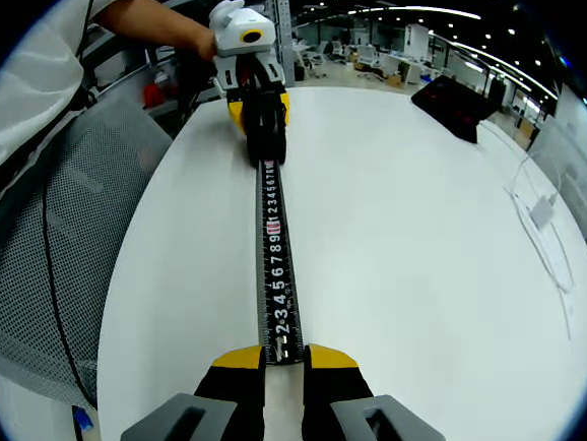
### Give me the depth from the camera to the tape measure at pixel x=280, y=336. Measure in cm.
11.8 centimetres

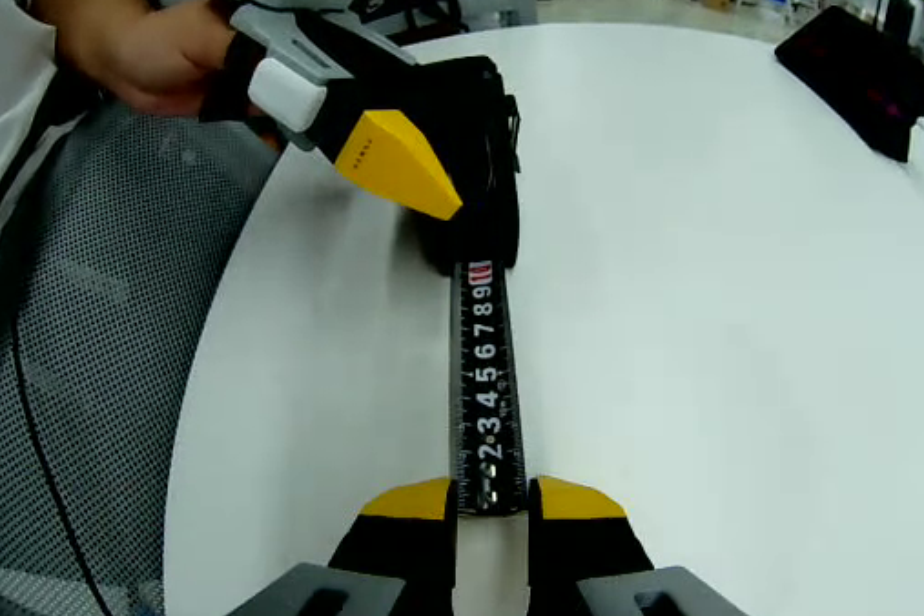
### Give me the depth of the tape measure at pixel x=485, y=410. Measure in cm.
12.4 centimetres

